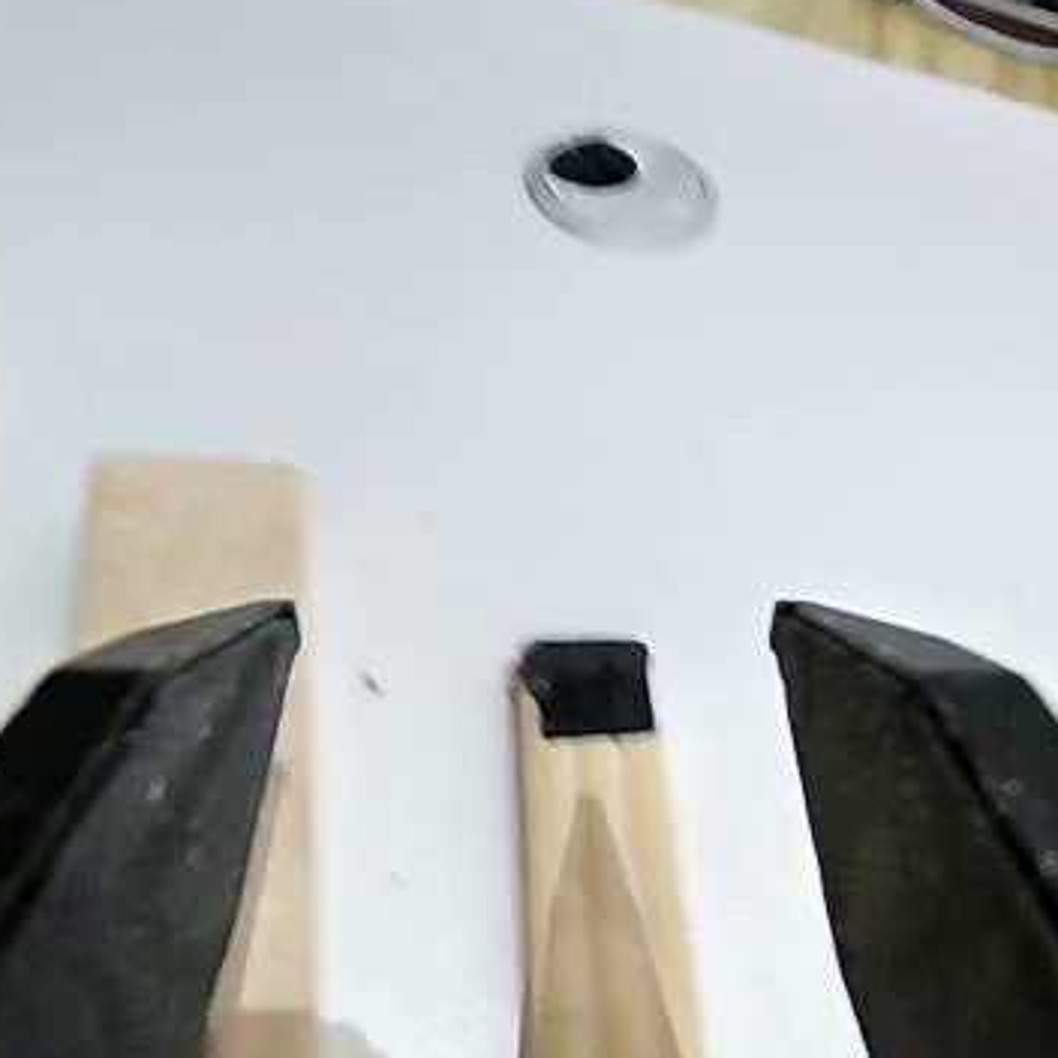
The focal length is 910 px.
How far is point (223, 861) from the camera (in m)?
0.08
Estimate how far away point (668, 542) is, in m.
0.20
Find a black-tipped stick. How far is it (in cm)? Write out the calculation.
Location: (611, 933)
Opposite edges: (525, 949), (689, 931)
Span in the image = √((689 − 525)² + (949 − 931)²) = 165 px
Physical span ≈ 2.7 cm
Distance from the camera = focal length × physical span ÷ span in the image = 910 × 2.7 ÷ 165 = 14.9 cm
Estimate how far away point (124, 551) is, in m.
0.16
